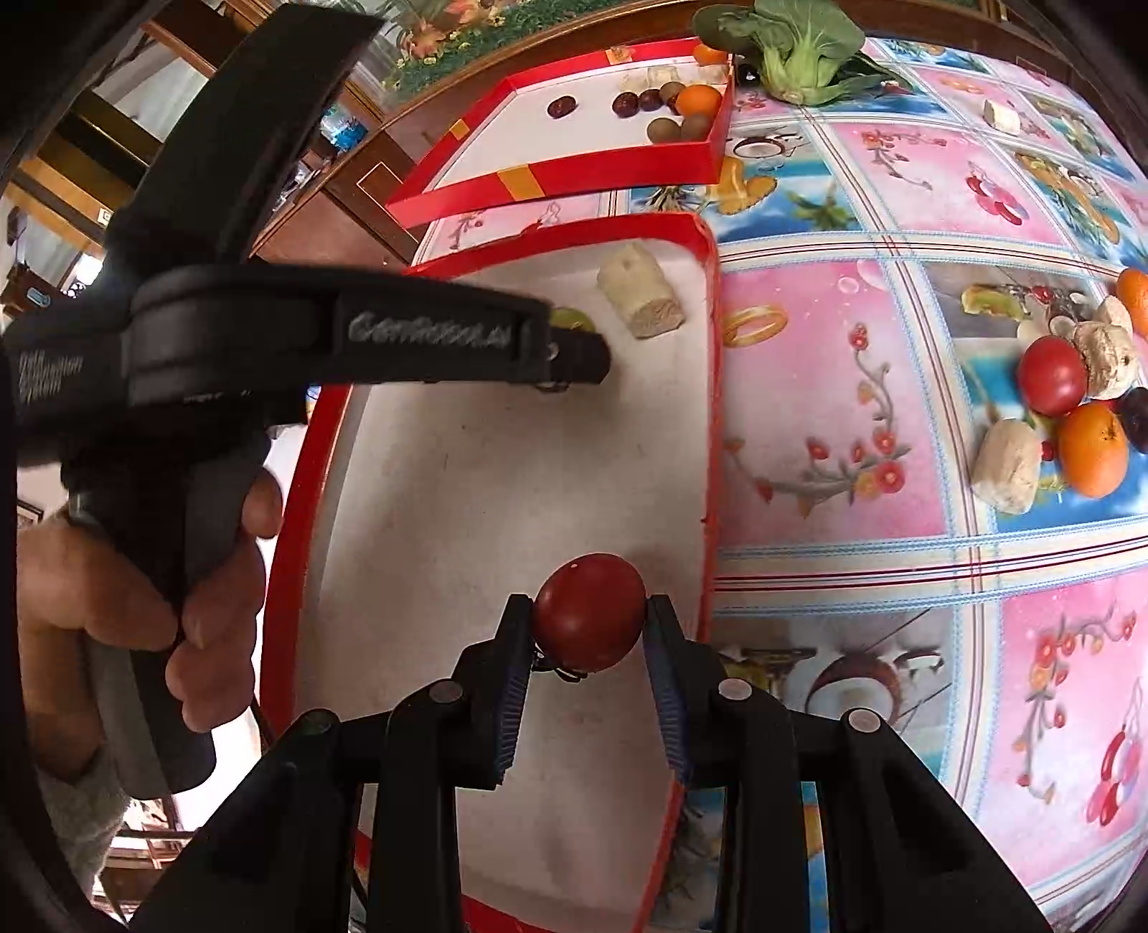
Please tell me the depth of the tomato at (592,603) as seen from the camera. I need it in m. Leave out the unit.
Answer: 0.107
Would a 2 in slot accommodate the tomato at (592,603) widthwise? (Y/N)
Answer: Y
